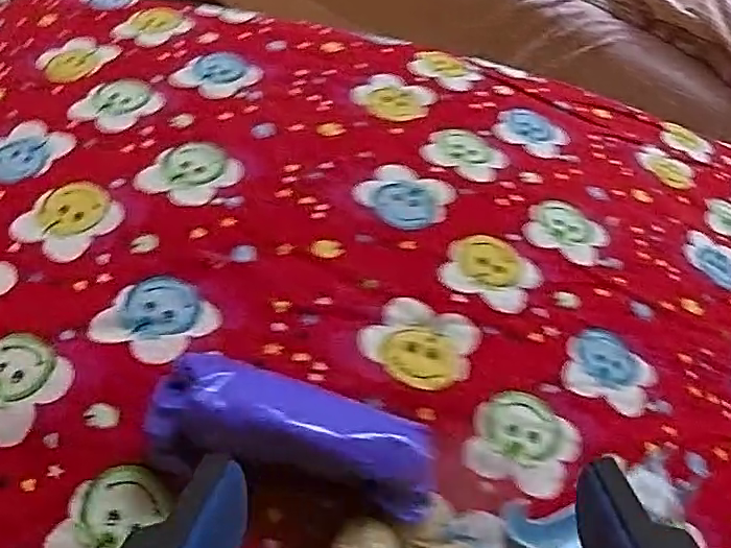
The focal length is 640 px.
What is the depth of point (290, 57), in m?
0.310
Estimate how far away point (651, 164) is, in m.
0.342
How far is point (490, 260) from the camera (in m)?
0.251
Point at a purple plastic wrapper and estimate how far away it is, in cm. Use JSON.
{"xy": [214, 404], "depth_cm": 14.7}
